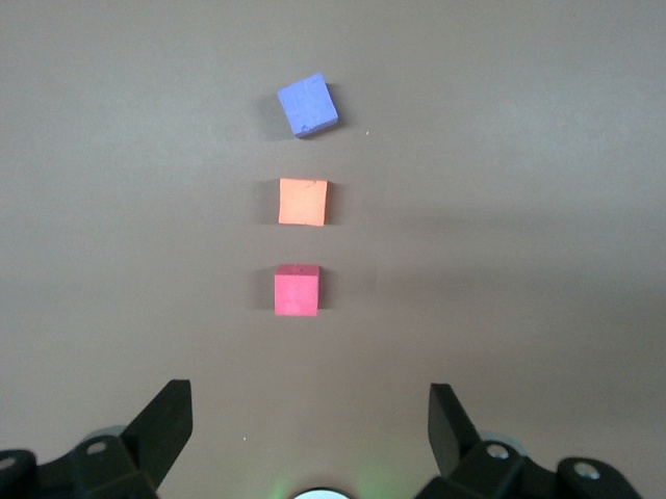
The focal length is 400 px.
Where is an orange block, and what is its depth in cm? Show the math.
Pixel: (302, 197)
Edges: (301, 224), (304, 179)
Size in the image = √((304 - 301)² + (224 - 179)²) = 45 px
Real size ≈ 6.0 cm
Depth = focal length × real size / size in the image = 400 × 6.0 / 45 = 53.3 cm
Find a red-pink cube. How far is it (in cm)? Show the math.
Pixel: (297, 281)
Edges: (297, 264), (297, 315)
Size in the image = 315 - 264 = 51 px
Real size ≈ 7.4 cm
Depth = focal length × real size / size in the image = 400 × 7.4 / 51 = 58.0 cm
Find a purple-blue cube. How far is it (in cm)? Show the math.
Pixel: (306, 101)
Edges: (298, 81), (318, 130)
Size in the image = √((318 - 298)² + (130 - 81)²) = 53 px
Real size ≈ 6.4 cm
Depth = focal length × real size / size in the image = 400 × 6.4 / 53 = 48.3 cm
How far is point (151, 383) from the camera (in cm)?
64.8
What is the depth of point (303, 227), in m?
0.600
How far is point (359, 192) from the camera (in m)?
0.592
